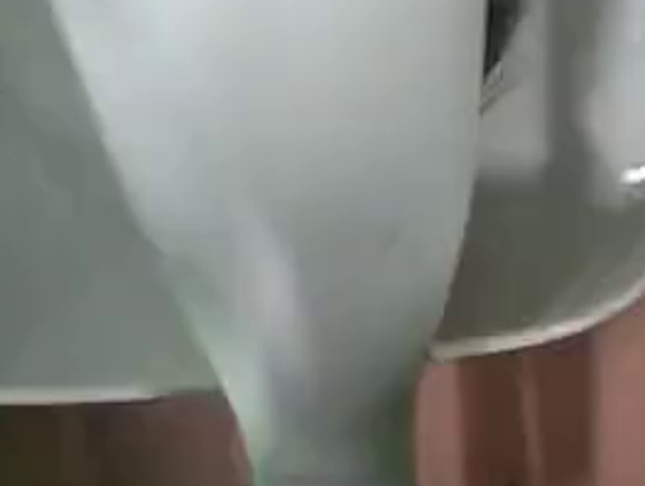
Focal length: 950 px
Input: When you look at this photo, can you tell me which of the two, the spot seen at [285, 99] or pixel [499, 445], is positioned farther away from the camera that took it?
Output: Pixel [499, 445]
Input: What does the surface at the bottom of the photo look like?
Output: It is a reddish-brown surface that looks like wood.
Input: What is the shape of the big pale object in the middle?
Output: Wide at the top, narrowing downward
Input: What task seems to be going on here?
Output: Can't tell from this close, blurry view
Input: Is pixel [626, 94] more in the foreground than pixel [322, 354]? Return a boolean.
Output: False
Input: I need to know which of pixel [15, 6] and pixel [344, 413] is farther from the camera.
Output: Pixel [15, 6]
